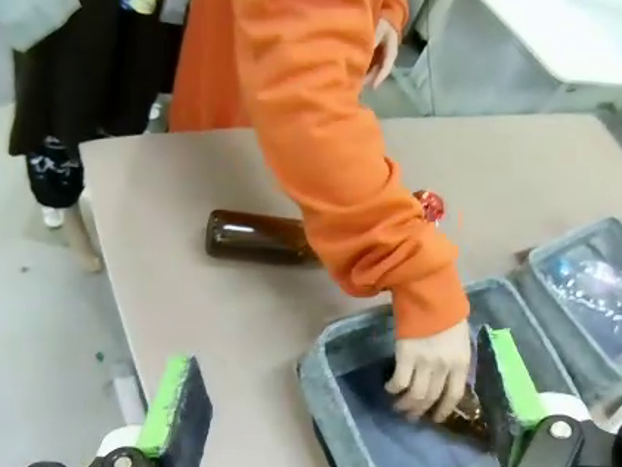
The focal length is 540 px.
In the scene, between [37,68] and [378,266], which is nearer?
[378,266]

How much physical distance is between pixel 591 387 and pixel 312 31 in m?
0.55

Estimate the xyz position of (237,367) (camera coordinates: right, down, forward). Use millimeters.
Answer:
(-76, 139, 542)

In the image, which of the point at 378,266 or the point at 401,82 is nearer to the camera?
the point at 378,266

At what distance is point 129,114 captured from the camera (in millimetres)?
1001

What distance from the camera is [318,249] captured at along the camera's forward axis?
0.52m

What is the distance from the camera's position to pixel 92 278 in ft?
4.60

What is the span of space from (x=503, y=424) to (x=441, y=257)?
1.280 feet

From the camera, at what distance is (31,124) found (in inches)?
35.58

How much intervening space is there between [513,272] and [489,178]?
241 millimetres

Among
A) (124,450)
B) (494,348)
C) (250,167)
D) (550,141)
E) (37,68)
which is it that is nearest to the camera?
(124,450)

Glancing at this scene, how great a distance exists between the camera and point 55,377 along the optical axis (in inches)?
47.65

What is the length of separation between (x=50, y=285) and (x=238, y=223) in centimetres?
100.2

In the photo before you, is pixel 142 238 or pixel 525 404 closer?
pixel 525 404

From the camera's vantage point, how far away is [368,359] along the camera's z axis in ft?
1.93

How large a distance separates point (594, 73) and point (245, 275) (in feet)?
4.55

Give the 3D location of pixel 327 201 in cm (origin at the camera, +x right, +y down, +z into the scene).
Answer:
(1.5, -3.0, 50.1)

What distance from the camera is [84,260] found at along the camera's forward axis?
1.42 m

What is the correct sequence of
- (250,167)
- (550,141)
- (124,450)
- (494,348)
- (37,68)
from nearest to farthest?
(124,450) → (494,348) → (250,167) → (37,68) → (550,141)

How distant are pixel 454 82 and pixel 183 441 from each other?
2.59m

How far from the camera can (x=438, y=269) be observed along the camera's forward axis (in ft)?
1.63

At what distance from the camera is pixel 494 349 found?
0.428ft

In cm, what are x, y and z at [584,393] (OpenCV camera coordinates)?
(35.8, 21.3, 62.2)
